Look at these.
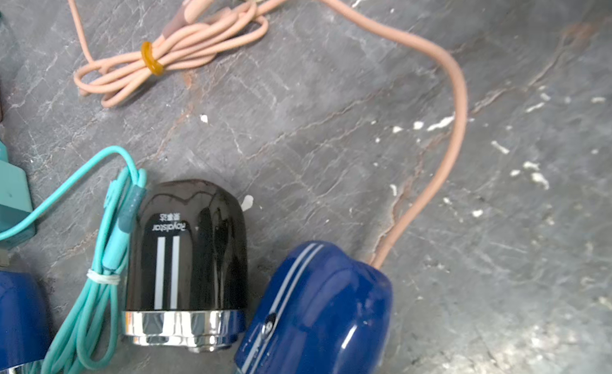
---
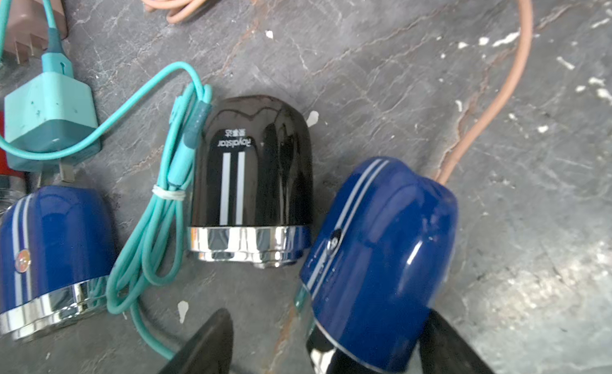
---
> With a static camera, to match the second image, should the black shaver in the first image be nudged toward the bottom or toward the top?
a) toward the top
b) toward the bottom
a
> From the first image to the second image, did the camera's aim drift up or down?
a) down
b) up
a
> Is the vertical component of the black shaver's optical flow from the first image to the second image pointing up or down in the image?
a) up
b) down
a
